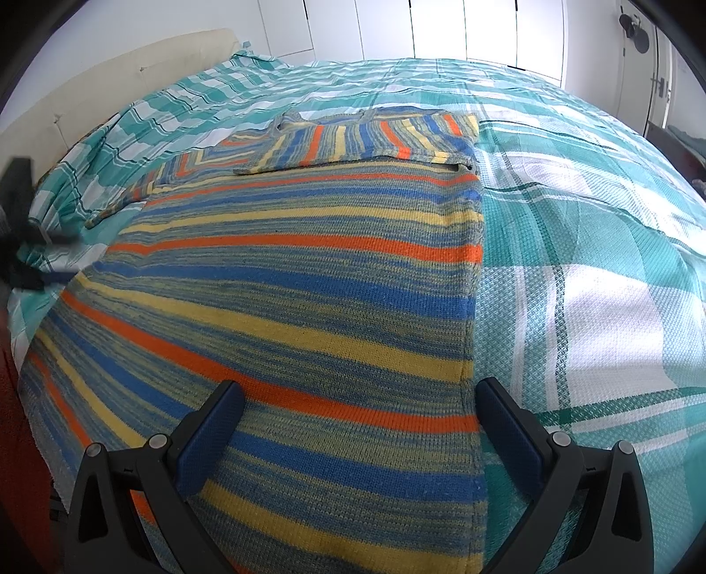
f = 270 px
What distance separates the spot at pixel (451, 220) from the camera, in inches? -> 5.4 inches.
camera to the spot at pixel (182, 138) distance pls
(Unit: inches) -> 17.7 inches.
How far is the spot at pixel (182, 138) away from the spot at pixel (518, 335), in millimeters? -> 708 millimeters.
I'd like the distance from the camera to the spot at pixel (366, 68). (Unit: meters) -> 0.804 meters.
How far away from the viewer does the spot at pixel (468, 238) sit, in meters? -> 0.125 meters.
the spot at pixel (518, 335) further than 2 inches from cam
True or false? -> True.
